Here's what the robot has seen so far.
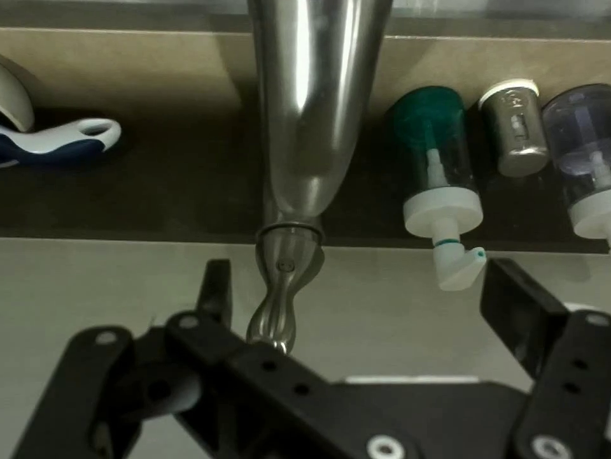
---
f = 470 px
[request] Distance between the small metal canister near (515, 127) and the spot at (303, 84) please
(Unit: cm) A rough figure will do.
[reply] 28 centimetres
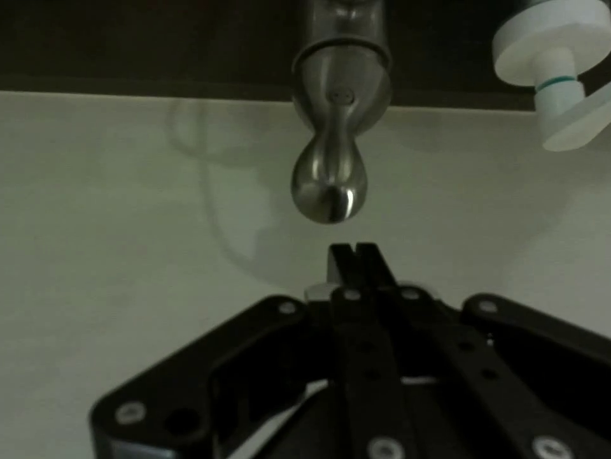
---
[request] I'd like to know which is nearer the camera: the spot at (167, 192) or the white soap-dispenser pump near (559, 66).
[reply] The white soap-dispenser pump near (559, 66)
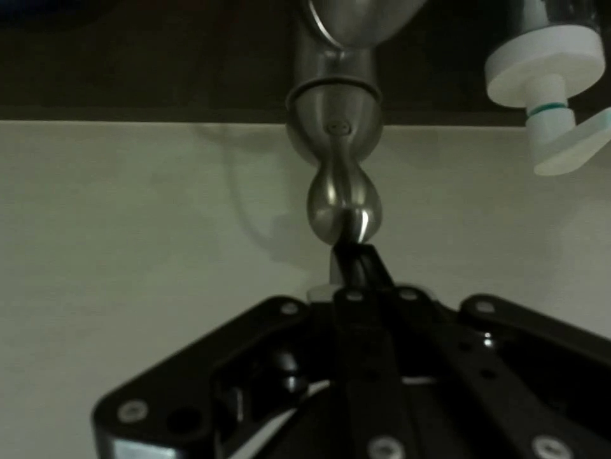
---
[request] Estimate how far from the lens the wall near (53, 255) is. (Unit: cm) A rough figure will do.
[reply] 35 centimetres
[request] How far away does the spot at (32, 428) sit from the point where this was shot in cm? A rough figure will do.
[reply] 35 centimetres
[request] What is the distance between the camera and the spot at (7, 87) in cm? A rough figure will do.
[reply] 34 centimetres
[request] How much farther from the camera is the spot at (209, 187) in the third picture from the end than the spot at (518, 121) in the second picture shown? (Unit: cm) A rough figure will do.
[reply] 9 centimetres
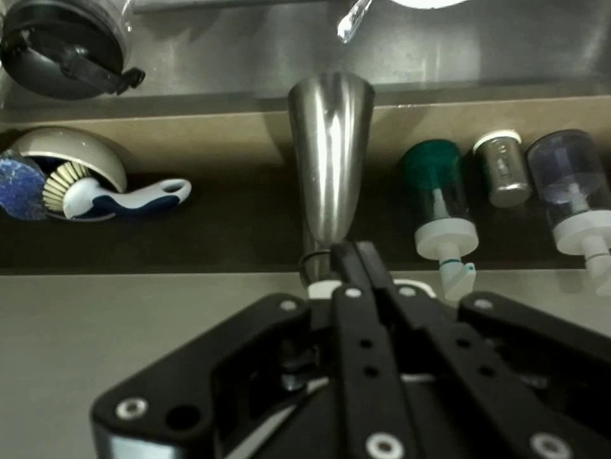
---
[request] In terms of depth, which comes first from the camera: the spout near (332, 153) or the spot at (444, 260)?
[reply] The spout near (332, 153)
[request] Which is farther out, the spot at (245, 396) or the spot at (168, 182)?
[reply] The spot at (168, 182)
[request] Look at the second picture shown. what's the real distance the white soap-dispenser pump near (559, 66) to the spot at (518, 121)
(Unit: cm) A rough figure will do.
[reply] 10 centimetres
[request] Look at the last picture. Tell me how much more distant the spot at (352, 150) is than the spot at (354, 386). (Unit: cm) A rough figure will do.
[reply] 19 centimetres
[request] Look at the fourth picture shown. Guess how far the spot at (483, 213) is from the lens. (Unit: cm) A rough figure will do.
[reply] 51 centimetres
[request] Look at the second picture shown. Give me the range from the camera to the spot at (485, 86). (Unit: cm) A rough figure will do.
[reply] 33 centimetres
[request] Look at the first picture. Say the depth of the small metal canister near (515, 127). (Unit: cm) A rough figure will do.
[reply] 38 centimetres
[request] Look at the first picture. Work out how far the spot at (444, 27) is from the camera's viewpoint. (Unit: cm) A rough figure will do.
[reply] 36 centimetres
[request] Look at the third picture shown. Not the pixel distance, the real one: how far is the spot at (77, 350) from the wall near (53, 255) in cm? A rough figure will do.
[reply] 8 centimetres
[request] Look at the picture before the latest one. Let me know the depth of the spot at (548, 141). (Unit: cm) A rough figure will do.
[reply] 26 centimetres
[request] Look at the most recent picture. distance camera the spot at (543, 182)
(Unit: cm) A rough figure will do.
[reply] 50 centimetres
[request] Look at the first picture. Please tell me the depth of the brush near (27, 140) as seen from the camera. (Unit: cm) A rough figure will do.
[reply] 37 centimetres
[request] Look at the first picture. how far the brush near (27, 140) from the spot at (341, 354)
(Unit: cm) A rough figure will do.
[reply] 33 centimetres
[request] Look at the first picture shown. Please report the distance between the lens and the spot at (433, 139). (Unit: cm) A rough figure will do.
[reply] 39 centimetres
